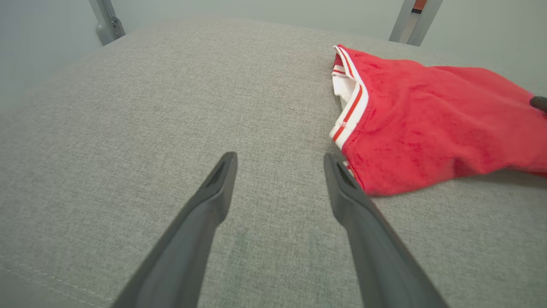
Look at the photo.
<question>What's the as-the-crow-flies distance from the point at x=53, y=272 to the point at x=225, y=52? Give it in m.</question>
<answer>0.279</answer>
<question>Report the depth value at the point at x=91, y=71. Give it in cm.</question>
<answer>25.9</answer>
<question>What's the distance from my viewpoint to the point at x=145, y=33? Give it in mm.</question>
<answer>351</answer>
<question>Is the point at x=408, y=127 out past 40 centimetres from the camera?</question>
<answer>no</answer>
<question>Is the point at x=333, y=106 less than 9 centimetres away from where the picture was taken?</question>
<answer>no</answer>
